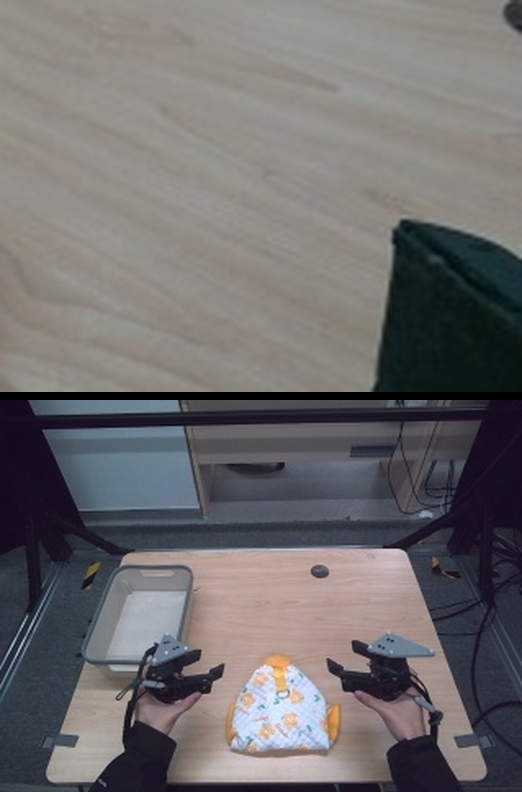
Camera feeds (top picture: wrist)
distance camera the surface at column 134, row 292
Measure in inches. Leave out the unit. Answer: 10.1
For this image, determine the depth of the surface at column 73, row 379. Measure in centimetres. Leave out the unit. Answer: 22.9
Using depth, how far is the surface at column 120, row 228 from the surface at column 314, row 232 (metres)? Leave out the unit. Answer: 0.068
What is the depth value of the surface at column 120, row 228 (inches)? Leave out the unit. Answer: 10.9
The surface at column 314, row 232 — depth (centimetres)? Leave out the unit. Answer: 28.4
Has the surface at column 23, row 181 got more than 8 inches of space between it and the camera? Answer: yes
